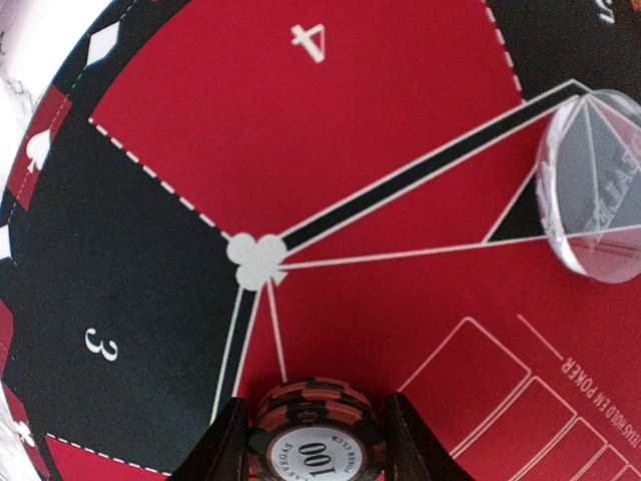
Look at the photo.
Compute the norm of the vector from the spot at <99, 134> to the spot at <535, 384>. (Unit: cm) 16.2 cm.
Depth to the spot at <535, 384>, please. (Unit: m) 0.092 m.
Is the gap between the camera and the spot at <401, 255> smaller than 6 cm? No.
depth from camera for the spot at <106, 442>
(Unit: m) 0.103 m.
